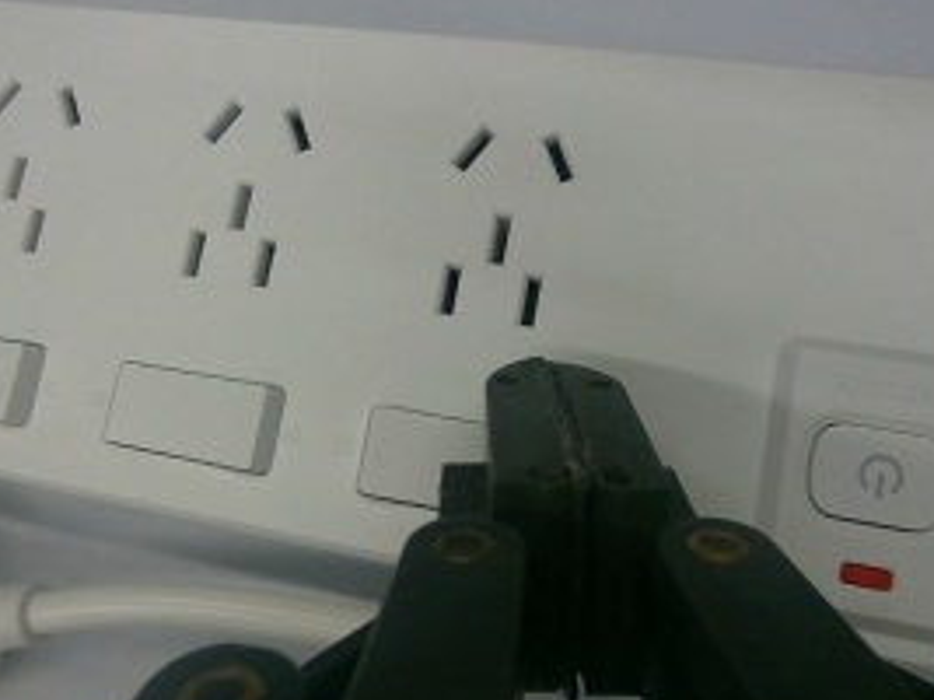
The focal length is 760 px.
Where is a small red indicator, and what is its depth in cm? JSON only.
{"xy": [862, 575], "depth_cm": 10.2}
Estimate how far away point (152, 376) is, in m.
0.124
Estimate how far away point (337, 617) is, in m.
0.121
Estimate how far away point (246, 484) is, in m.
0.119
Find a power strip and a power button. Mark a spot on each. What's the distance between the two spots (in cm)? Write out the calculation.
Power strip: at (176, 250), depth: about 12.7 cm
Power button: at (876, 467), depth: about 10.4 cm
Offset across the image: about 11.0 cm
Depth offset = 12.7 - 10.4 = 2.3 cm
Distance = sqrt(offset across the image^2 + depth offset^2) = sqrt(11.0^2 + 2.3^2) = 11.2 cm
